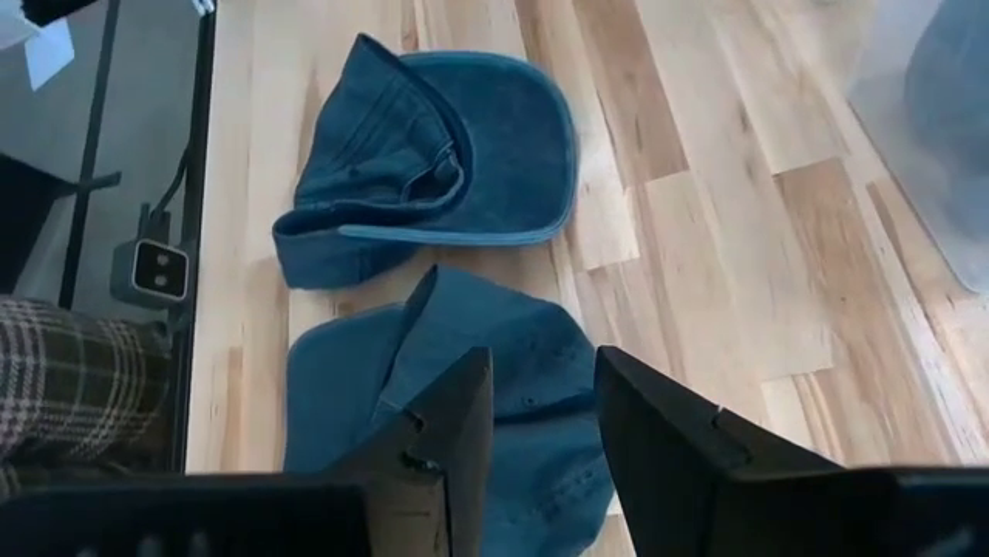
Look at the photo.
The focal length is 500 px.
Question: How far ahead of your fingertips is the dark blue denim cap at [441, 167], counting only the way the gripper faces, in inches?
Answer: 10.7in more.

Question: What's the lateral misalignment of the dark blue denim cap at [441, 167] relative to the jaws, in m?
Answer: Looks like 0.058m left.

